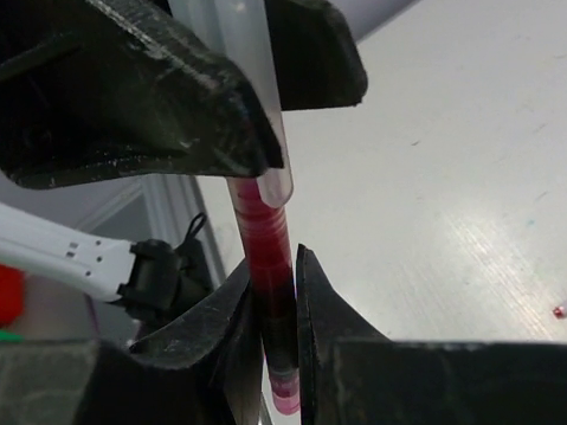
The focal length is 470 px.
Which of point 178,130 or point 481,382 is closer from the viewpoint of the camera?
point 481,382

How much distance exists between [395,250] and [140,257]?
29.6 centimetres

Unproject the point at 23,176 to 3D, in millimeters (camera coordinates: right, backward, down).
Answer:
(-58, -105, -8)

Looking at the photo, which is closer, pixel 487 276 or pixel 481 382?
pixel 481 382

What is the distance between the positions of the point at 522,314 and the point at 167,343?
460mm

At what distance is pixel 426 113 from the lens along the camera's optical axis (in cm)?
60.3

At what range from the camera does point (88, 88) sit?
0.263 ft

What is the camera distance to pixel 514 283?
465mm

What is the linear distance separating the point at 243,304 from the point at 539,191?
0.488 m

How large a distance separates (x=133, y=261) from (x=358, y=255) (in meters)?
0.262

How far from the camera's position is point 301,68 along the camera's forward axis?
0.219 ft

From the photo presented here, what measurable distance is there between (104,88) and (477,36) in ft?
2.141

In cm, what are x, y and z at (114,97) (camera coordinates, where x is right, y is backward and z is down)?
(-2.7, -7.4, -1.8)

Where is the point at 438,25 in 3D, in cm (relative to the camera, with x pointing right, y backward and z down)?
(22.5, -65.6, -27.1)

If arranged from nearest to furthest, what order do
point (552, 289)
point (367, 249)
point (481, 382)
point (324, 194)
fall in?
1. point (481, 382)
2. point (552, 289)
3. point (367, 249)
4. point (324, 194)

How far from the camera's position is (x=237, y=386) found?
0.069m

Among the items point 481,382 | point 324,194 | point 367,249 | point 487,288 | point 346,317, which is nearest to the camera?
point 481,382

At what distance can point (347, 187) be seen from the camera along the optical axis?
2.020 ft

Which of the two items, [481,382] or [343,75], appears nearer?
[481,382]

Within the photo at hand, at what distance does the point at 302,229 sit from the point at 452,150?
0.708ft

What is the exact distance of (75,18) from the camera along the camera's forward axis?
6.6 centimetres

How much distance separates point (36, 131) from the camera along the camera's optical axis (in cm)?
10.6

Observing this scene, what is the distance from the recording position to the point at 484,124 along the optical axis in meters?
0.555
